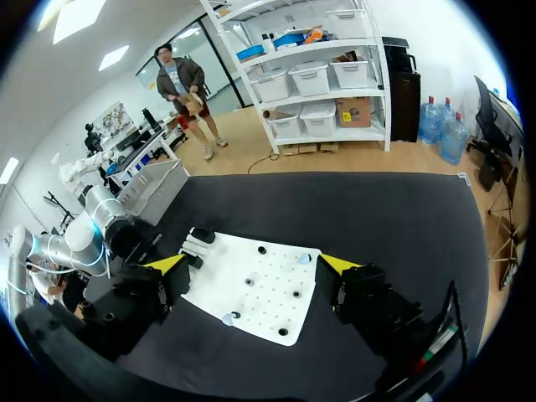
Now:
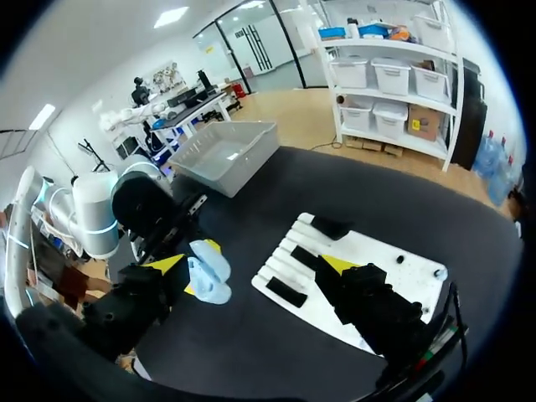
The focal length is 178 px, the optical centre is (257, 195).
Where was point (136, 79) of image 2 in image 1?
[87, 126]
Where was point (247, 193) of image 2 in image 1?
[163, 221]
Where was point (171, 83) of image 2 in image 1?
[120, 124]
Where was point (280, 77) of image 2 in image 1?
[221, 101]
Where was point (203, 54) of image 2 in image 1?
[147, 91]
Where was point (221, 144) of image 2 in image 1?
[152, 184]
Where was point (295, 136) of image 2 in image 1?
[236, 157]
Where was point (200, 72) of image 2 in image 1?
[144, 110]
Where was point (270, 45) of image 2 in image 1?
[207, 72]
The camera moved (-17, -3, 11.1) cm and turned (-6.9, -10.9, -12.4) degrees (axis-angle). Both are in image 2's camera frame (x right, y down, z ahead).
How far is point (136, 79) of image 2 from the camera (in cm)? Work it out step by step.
Match in image 1: (87, 126)
Lens distortion: too large to triangulate
Estimated depth: about 205.3 cm
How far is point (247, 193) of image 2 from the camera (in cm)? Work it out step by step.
Match in image 1: (163, 221)
Lens distortion: too large to triangulate
Estimated depth: about 42.4 cm
